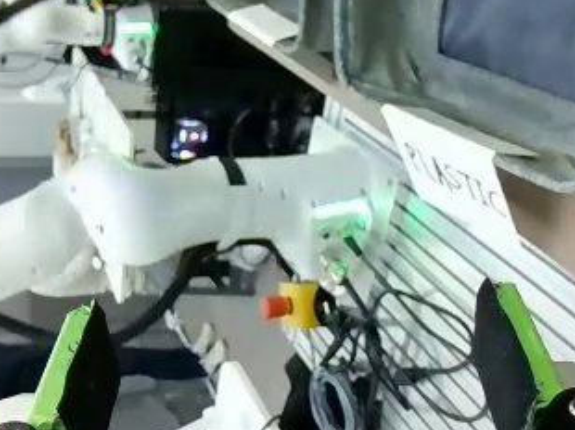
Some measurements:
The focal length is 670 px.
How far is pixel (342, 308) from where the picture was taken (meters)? about 0.997 m
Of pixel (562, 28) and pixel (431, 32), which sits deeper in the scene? pixel (431, 32)
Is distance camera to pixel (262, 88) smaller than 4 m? yes
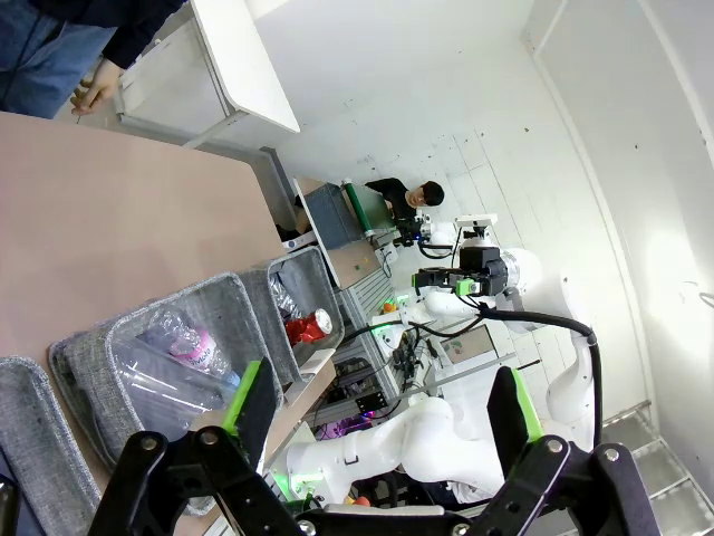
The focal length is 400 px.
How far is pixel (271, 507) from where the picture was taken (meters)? about 0.077 m
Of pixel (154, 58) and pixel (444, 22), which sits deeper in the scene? pixel (444, 22)
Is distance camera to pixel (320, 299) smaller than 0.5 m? no
